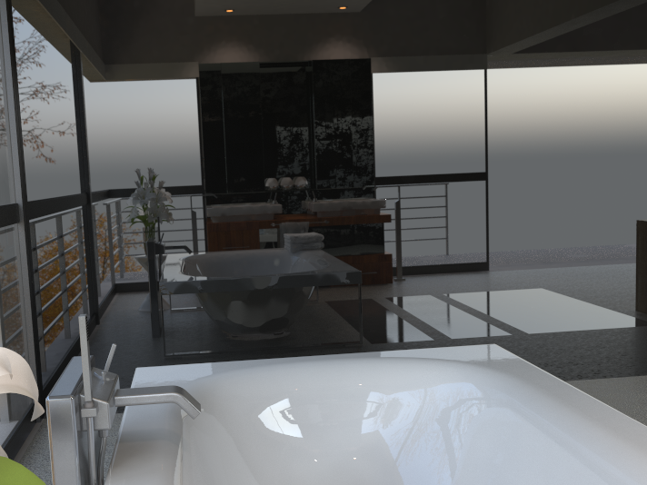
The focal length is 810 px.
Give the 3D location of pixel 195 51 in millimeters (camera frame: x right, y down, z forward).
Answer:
(-619, -926, 3906)

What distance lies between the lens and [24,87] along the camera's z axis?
3787 millimetres

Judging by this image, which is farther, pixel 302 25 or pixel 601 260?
pixel 601 260

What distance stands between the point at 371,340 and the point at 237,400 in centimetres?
163

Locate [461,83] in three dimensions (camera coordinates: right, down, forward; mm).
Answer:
(688, -800, 4141)

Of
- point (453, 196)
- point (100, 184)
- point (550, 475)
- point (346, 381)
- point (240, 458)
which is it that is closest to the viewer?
point (550, 475)

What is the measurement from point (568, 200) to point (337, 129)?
4.16ft

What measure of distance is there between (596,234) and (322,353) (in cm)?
157

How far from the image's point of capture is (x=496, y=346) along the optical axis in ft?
9.79

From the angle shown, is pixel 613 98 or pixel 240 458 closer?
pixel 240 458

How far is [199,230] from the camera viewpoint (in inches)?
157

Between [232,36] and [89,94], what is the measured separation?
743 millimetres

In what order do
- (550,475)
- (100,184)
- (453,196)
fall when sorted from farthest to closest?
(453,196) → (100,184) → (550,475)

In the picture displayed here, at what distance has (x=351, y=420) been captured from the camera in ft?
8.99

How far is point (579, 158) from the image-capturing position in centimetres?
428

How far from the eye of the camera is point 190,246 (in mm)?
3976

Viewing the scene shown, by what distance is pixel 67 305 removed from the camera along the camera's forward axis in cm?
390

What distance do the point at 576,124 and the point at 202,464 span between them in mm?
2894

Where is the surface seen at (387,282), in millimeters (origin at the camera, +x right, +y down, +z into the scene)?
(327, 204, 4162)

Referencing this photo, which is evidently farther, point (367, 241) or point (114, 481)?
point (367, 241)

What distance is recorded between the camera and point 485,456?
246 cm

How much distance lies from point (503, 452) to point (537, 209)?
2130 mm

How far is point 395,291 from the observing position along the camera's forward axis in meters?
4.17
